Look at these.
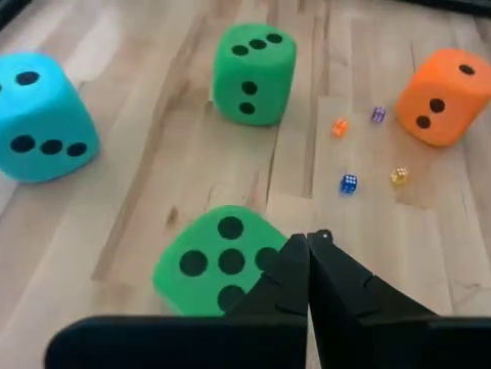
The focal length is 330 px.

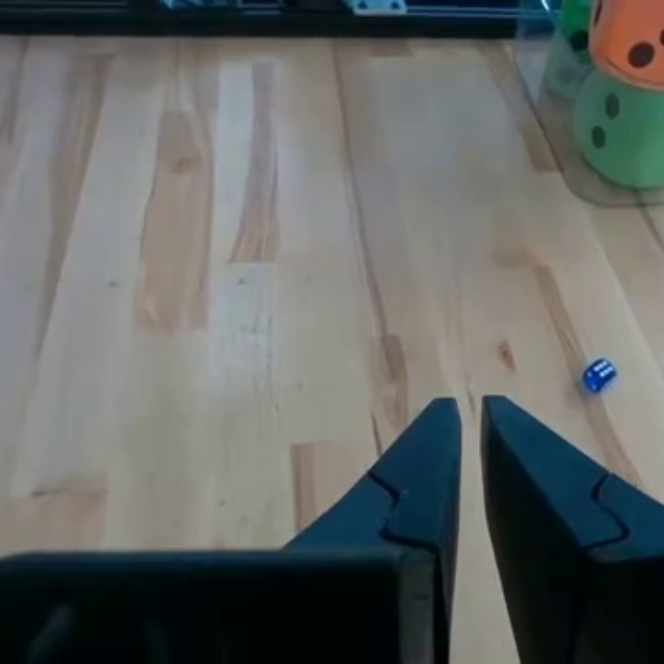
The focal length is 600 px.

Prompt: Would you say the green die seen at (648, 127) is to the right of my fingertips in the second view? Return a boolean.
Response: true

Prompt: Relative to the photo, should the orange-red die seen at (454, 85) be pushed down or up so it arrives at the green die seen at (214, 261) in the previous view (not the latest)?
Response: down

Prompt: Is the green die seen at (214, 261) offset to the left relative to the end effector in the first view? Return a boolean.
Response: true

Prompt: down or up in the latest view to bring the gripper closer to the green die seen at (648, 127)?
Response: up

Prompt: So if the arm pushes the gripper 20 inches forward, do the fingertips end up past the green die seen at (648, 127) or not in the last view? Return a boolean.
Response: true

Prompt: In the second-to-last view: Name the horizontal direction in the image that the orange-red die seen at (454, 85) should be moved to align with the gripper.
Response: left

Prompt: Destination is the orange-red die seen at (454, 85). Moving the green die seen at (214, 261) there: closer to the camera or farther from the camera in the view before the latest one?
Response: farther

